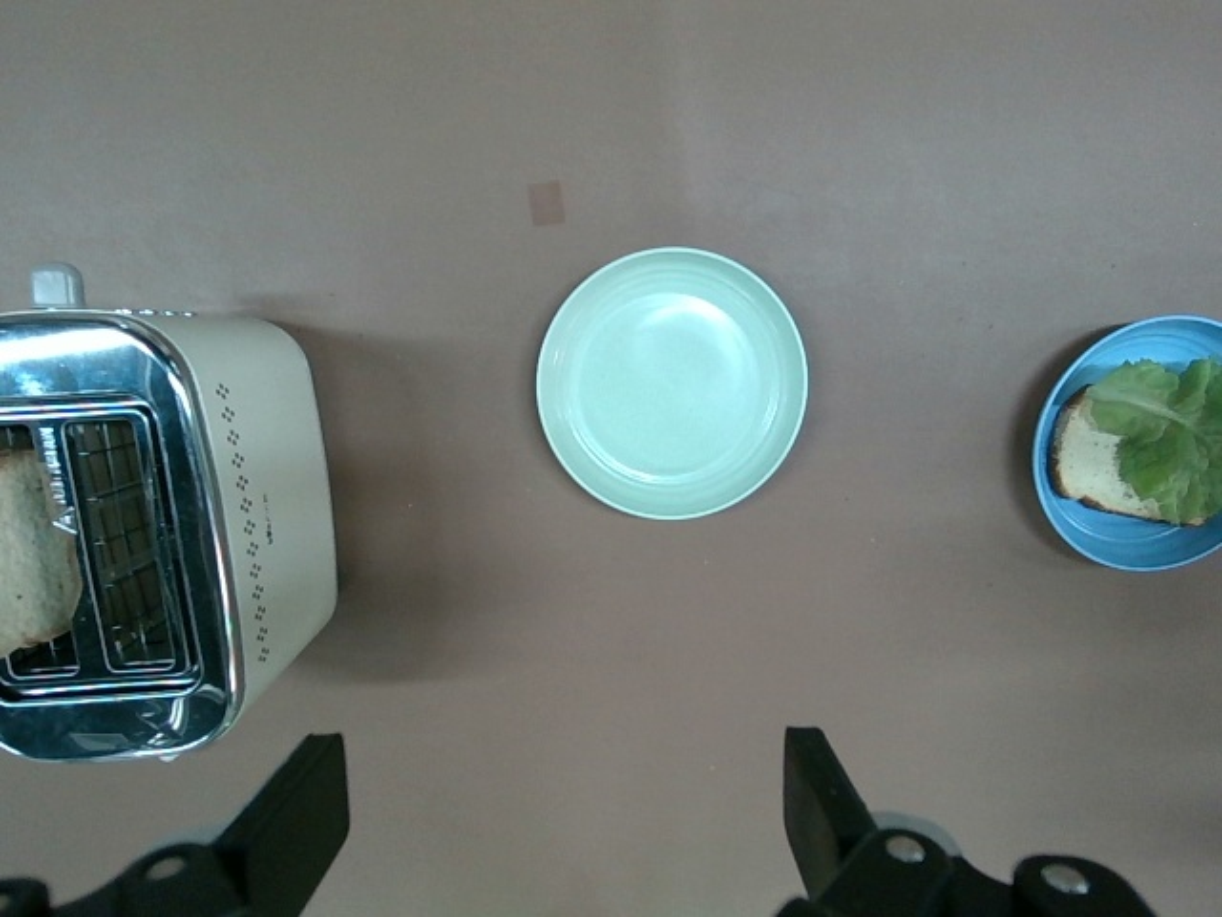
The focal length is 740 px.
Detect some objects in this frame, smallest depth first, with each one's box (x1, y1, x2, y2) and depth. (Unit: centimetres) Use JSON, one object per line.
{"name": "white and silver toaster", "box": [0, 266, 336, 760], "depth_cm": 38.4}
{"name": "bread slice", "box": [0, 449, 82, 657], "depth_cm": 38.9}
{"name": "green lettuce leaf", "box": [1086, 357, 1222, 523], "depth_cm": 54.8}
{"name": "light green plate", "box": [537, 248, 808, 520], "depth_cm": 55.9}
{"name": "blue plate", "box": [1033, 315, 1222, 571], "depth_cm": 56.3}
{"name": "bread slice", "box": [1050, 390, 1169, 522], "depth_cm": 56.8}

